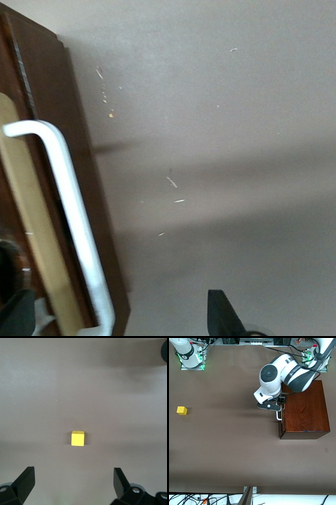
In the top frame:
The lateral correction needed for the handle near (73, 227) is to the left.
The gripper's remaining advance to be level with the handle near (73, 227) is 3.1 cm.
